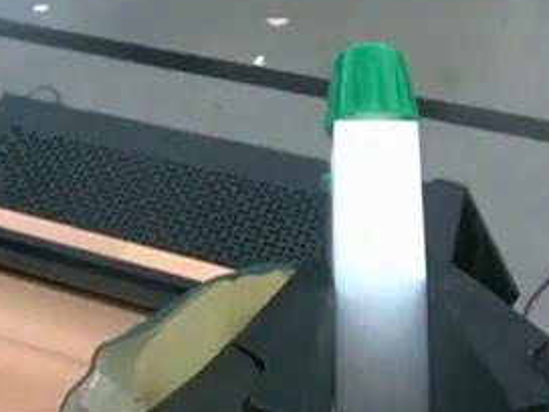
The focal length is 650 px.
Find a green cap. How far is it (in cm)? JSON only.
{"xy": [370, 89], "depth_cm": 10.7}
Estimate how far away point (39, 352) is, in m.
0.349
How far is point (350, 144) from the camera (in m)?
0.104
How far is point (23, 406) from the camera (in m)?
0.330
